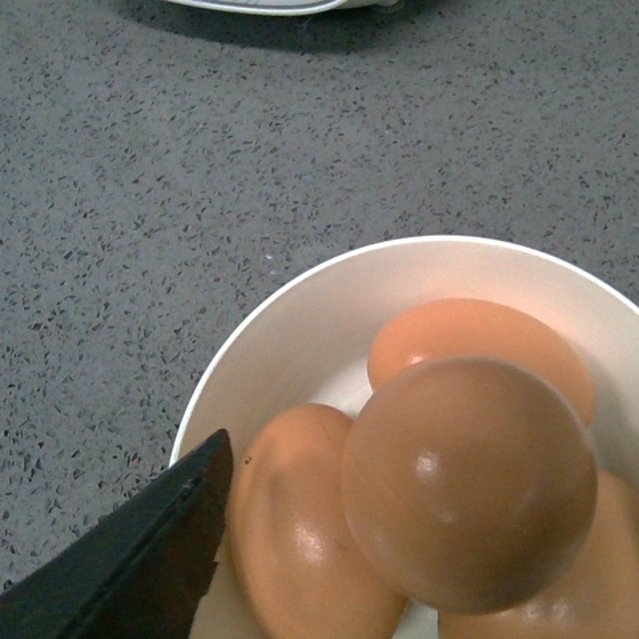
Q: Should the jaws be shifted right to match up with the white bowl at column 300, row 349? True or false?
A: false
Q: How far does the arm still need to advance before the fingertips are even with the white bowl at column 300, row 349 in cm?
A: 3.8 centimeters
